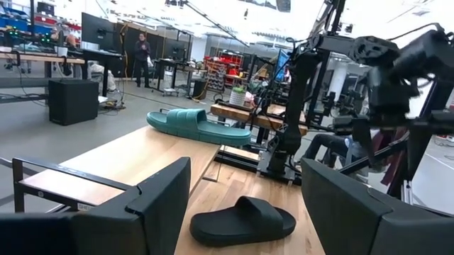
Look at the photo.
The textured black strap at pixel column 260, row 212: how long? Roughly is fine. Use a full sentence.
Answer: The object referred to as the textured black strap at pixel column 260, row 212 is roughly 11 centimetres long.
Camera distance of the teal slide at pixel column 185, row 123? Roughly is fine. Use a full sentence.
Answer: Seen from the camera, the teal slide at pixel column 185, row 123 lies at a depth of 56 centimetres.
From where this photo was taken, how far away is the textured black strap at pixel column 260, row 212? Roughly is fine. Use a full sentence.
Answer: From the lens, the textured black strap at pixel column 260, row 212 is about 48 centimetres away.
